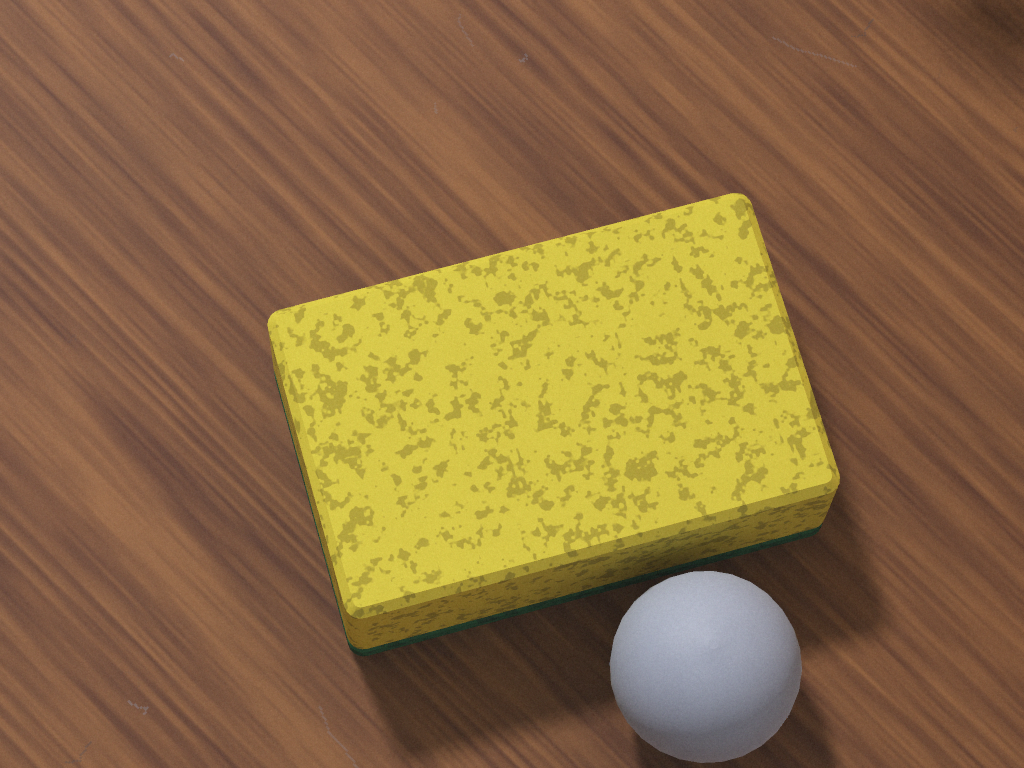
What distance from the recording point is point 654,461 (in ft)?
2.433

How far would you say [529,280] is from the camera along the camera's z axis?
0.754 meters

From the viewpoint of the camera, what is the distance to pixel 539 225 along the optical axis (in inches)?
31.49

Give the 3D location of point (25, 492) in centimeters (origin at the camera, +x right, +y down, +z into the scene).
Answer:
(-11.3, 2.5, 77.6)

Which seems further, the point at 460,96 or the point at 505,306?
the point at 460,96

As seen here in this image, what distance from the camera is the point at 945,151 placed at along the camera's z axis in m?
0.808

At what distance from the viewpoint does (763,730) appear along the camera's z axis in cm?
73.4

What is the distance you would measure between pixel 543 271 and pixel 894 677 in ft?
0.407

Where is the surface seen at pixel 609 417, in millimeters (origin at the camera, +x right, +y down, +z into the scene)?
(22, 7, 744)

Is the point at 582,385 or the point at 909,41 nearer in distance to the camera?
the point at 582,385

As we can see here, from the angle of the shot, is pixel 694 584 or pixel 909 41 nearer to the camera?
pixel 694 584

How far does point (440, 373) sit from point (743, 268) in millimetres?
73

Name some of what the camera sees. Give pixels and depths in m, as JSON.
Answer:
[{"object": "sponge", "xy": [551, 423], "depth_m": 0.744}]

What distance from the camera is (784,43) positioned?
2.677 ft

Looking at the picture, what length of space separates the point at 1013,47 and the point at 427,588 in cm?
20.9

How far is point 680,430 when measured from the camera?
74.4 centimetres

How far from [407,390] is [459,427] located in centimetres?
1.4

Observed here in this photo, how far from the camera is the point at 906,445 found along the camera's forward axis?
0.785 meters
